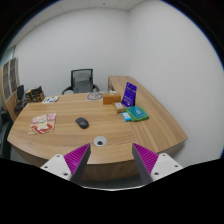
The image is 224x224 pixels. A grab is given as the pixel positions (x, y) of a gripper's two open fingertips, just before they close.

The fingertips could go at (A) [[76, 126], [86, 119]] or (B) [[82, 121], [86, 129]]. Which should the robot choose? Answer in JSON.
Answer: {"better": "A", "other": "finger_hits_object"}

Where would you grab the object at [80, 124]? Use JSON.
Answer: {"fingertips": [[77, 127], [88, 120]]}

